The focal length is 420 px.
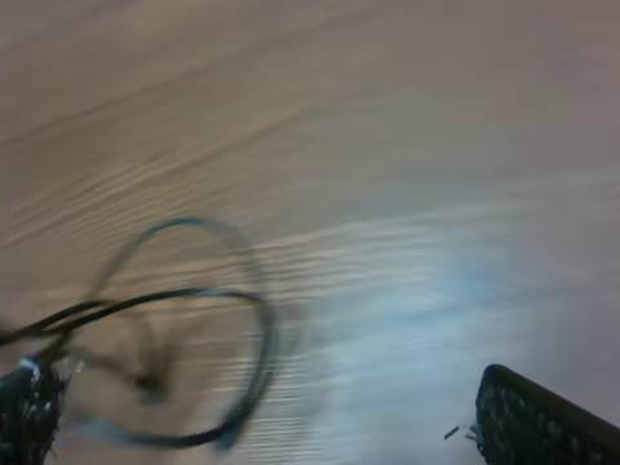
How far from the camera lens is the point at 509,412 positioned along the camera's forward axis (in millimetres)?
87

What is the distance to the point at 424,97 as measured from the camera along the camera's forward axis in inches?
13.83

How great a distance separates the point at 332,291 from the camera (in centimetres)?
31.6

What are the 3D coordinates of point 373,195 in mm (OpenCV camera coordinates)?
(49, -29, 334)

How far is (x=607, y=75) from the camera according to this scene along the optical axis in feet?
1.045

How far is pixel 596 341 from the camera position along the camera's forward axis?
0.264 meters

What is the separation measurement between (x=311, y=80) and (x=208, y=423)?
11.96 inches

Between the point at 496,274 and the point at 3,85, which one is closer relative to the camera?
the point at 496,274

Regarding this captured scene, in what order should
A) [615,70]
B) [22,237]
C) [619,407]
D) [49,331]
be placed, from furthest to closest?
[22,237] → [49,331] → [615,70] → [619,407]

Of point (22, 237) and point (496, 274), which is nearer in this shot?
point (496, 274)

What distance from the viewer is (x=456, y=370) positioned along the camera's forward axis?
27.8 centimetres

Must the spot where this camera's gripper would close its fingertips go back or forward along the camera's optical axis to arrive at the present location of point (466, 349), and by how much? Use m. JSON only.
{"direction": "forward", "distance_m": 0.186}

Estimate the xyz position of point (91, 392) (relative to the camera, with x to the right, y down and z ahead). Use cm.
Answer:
(-18.5, 13.5, 33.9)

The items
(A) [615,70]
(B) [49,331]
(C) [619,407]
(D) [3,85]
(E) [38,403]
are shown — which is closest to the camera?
(E) [38,403]

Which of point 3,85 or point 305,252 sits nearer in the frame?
point 305,252

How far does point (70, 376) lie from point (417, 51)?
1.360ft

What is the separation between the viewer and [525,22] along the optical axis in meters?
0.351

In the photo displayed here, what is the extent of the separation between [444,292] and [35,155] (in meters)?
0.463

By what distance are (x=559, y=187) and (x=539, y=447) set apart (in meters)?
0.264

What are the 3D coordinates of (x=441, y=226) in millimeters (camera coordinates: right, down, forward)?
(94, -4, 312)

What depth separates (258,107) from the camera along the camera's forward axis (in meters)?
0.394

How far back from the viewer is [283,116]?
38.3 cm

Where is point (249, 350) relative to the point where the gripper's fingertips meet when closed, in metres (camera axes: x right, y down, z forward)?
(-0.038, 0.056, 0.222)

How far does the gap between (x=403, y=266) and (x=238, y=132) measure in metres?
0.198

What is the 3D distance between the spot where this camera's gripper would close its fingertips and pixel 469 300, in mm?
227

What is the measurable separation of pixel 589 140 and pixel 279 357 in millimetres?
267

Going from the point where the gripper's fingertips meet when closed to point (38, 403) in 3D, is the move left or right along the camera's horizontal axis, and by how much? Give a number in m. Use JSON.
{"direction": "left", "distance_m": 0.046}
